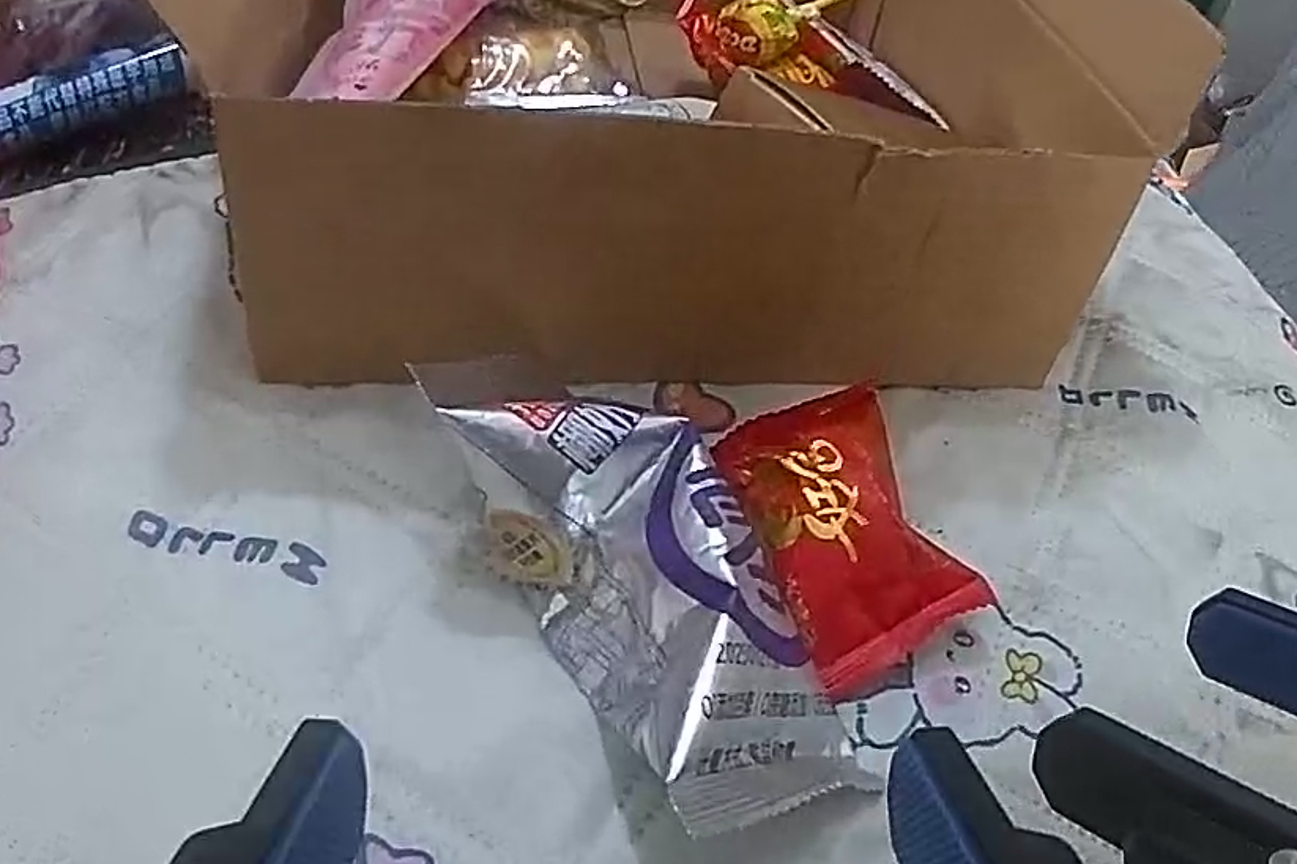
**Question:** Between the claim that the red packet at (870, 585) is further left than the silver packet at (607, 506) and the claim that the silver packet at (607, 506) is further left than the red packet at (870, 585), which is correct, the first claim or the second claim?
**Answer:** the second claim

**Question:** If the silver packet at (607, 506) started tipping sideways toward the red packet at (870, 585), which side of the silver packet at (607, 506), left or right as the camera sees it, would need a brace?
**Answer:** right

